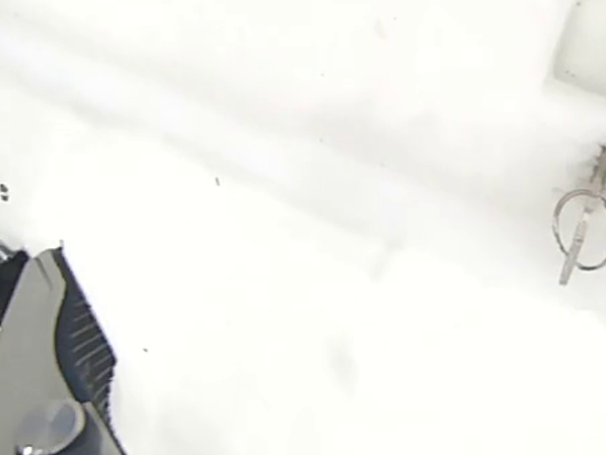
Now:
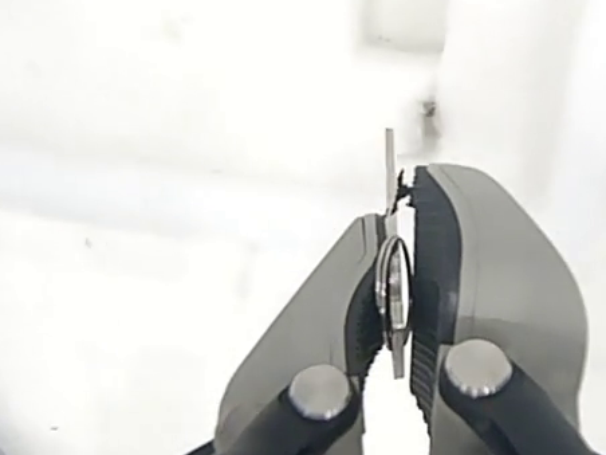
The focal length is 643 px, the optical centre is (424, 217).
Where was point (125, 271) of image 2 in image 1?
[245, 215]
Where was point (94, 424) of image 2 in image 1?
[182, 355]
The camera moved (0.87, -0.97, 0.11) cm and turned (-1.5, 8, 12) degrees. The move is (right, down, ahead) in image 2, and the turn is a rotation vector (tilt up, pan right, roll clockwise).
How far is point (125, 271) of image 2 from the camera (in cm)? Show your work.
Match in image 1: (245, 215)
Lens distortion: small
Without the rotation = (245, 215) rotated by (1.5, -8, -12) degrees = (146, 247)
Disparity in y = 247 - 271 = -24 px
Pixels from centre = 247 - 217 = 30 px
Depth = (focal length × move down - pixels from centre × move ahead) / disparity = (643 × (-0.97) - 30 × 0.11) / (-24) = (-623.71 - 3.3) / (-24) = -627.01 / (-24) = 26.1 cm
